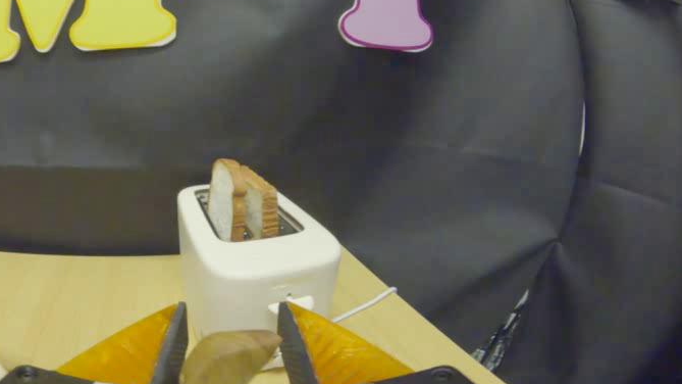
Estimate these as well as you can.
### Please report the distance between the lens and the spot at (119, 76). (in cm) No need to be exact. Tell me briefly.
The distance between the lens and the spot at (119, 76) is 33 centimetres.

### How far away from the viewer does the spot at (366, 153) sit (cm)? No need to be exact. Tell me briefly.
The camera sees the spot at (366, 153) at a depth of 51 centimetres.

### What's the 3D distance the spot at (121, 221) to the spot at (438, 41) (cm)? No need to be exact. Tell me briefly.
The Euclidean distance from the spot at (121, 221) to the spot at (438, 41) measures 57 centimetres.

